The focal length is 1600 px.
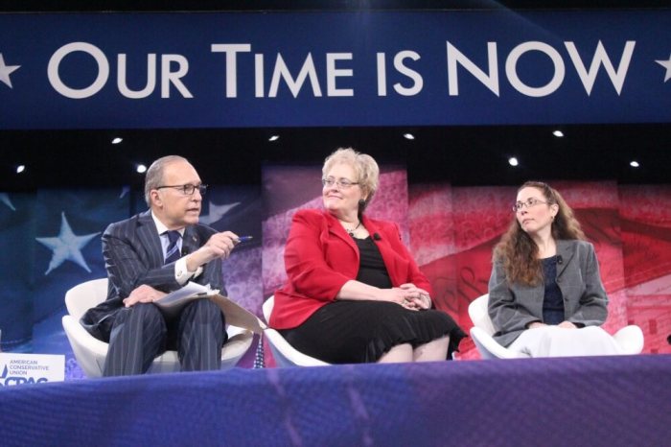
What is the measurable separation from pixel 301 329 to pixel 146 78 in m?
4.04

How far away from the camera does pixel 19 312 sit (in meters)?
10.4

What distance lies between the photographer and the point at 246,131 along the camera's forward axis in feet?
31.9

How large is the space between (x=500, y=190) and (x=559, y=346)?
5.06 metres

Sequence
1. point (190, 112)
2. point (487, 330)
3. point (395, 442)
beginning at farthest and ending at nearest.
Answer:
1. point (190, 112)
2. point (487, 330)
3. point (395, 442)

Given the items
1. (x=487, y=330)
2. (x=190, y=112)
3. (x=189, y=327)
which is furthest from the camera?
(x=190, y=112)

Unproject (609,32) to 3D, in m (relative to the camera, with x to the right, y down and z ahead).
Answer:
(1.69, -1.18, 9.87)

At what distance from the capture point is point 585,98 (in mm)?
9742

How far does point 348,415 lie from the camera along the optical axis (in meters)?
1.50

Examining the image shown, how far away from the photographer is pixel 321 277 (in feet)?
19.7

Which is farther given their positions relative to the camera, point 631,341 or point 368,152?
point 368,152

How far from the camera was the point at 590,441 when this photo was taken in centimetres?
147

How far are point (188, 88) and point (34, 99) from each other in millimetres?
916

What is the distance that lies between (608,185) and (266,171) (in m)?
2.32

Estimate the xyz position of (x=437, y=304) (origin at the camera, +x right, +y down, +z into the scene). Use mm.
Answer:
(665, 527, 10406)

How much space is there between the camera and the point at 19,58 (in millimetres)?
9453

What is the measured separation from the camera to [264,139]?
9.98 metres

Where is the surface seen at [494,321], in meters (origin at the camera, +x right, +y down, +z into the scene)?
(0.65, 0.41, 6.59)

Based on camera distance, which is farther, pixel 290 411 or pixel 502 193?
pixel 502 193

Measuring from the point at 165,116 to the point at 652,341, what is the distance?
3587 millimetres

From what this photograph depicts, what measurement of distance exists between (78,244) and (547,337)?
5.19 metres

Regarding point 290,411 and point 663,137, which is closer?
point 290,411

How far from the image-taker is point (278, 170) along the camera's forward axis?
34.2 ft
